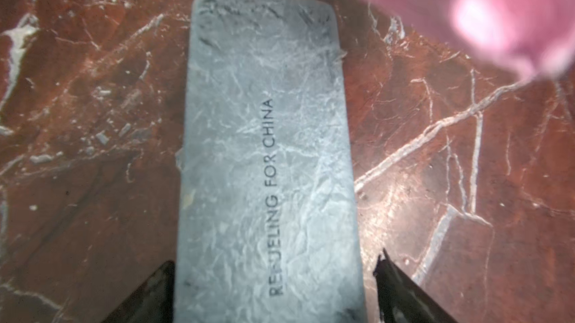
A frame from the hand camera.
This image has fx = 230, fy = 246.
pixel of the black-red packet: not in view
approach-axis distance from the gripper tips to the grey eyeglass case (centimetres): 1.4
